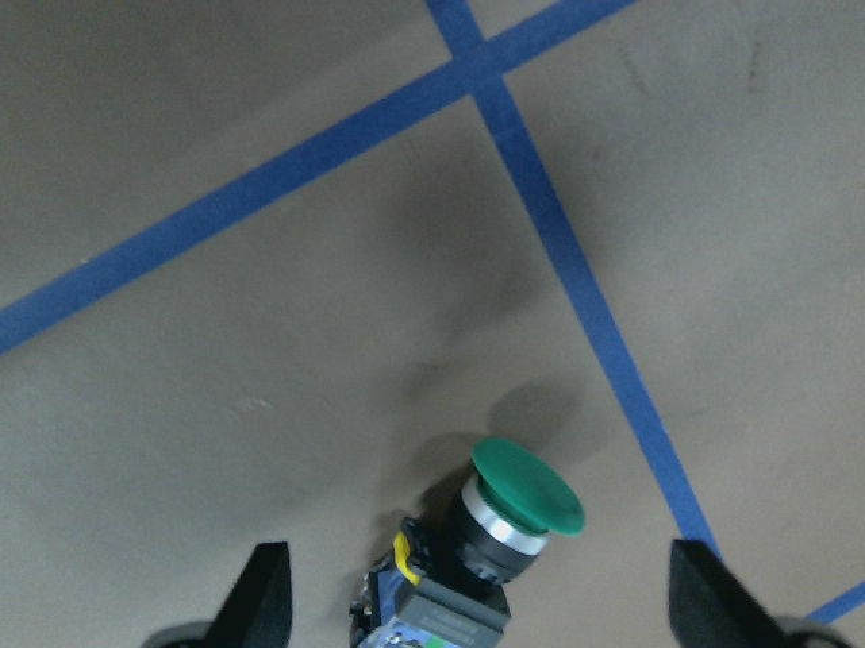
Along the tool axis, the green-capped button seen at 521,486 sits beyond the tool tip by 11 millimetres.
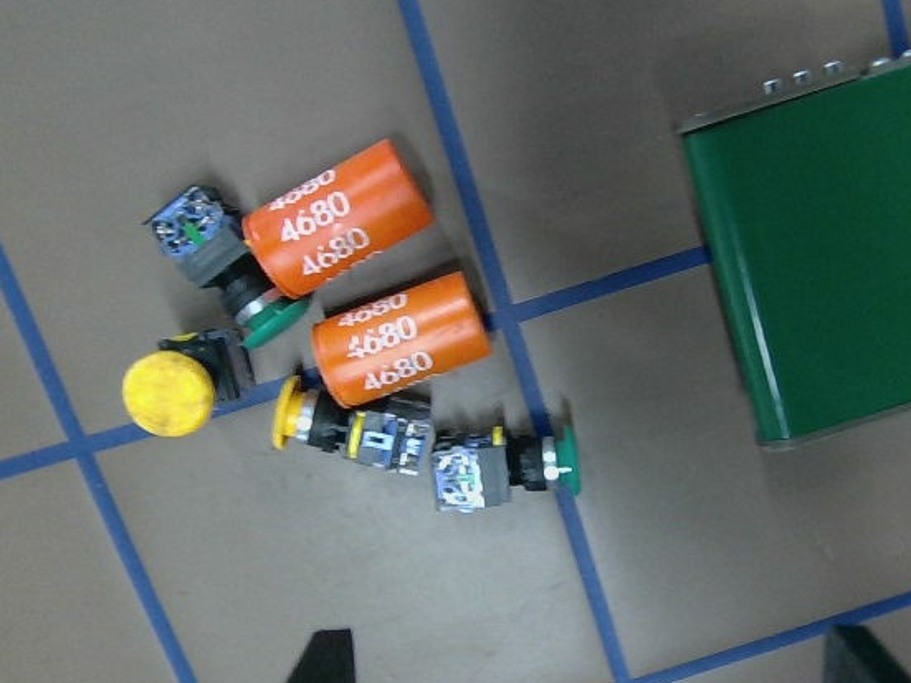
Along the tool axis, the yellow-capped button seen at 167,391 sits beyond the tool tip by 179 millimetres.
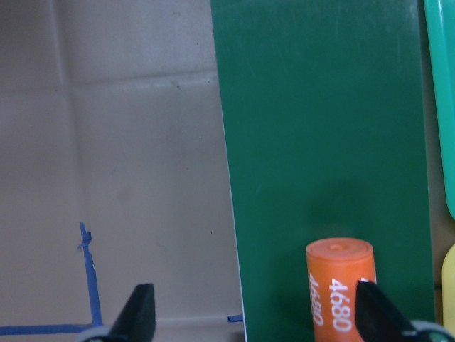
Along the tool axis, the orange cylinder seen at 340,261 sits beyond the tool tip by 41 millimetres.
